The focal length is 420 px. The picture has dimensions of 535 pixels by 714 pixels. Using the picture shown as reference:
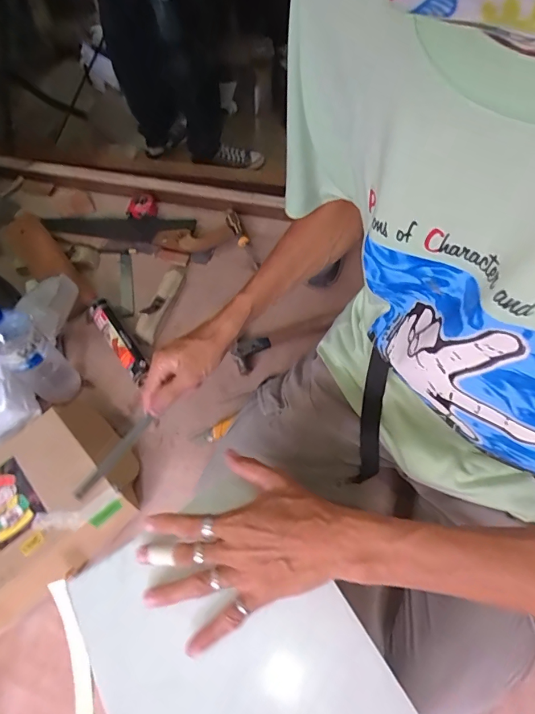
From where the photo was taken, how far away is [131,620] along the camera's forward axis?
35.2cm

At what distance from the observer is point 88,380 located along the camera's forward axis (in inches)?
33.72

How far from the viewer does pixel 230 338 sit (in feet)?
1.625

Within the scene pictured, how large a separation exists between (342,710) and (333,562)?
112 millimetres

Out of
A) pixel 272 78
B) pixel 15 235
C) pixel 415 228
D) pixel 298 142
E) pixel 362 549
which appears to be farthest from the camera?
pixel 272 78

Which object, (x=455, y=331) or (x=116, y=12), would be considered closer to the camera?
(x=455, y=331)

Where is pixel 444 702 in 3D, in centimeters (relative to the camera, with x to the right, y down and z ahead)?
(20.3, 39.7, 48.1)

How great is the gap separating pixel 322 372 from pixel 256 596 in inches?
11.41

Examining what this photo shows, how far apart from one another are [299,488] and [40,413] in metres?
0.593

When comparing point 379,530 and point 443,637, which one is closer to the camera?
point 379,530

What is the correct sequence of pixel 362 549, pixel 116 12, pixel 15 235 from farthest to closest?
1. pixel 116 12
2. pixel 15 235
3. pixel 362 549

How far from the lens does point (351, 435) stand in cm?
56.1

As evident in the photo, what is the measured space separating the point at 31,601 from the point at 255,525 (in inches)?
19.88

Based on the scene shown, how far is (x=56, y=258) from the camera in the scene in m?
1.046

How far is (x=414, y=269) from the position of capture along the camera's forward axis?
0.282m

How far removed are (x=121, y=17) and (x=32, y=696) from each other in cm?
179.4

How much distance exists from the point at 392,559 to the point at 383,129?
29.1cm

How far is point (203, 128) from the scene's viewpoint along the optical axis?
5.040ft

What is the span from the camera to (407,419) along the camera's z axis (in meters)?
0.491

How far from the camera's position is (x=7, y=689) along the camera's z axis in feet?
1.993

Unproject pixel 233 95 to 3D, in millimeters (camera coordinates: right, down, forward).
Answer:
(-158, -1198, 1918)

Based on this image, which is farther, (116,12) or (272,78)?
(272,78)

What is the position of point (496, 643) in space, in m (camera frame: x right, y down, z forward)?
(0.258, 0.323, 0.472)
